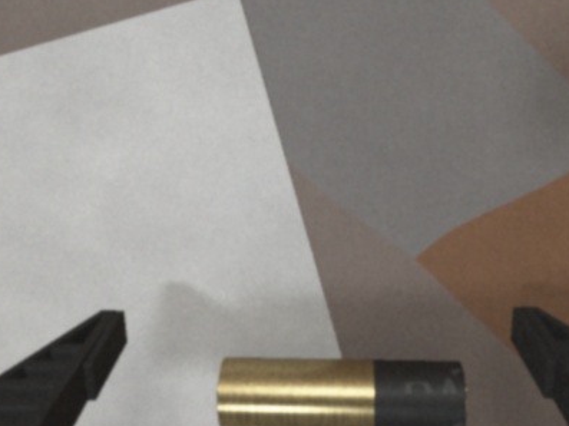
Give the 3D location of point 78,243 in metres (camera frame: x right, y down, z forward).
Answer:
(-0.061, 0.009, 0.203)

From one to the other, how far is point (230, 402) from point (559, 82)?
125mm

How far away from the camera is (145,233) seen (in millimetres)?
200

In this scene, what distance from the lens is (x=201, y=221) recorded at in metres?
0.197

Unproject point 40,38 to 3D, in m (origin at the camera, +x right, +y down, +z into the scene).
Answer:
(-0.065, -0.047, 0.185)

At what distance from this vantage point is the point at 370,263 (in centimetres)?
19.8

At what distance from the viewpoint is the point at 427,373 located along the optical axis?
0.192 meters

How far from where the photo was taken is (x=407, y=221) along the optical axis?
0.193 meters

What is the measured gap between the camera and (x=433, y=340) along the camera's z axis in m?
0.205

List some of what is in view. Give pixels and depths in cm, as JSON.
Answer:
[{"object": "battery", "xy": [341, 396], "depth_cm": 19.0}]

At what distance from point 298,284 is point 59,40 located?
0.310 ft

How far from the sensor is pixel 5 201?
0.200 meters

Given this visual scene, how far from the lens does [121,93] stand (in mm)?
187
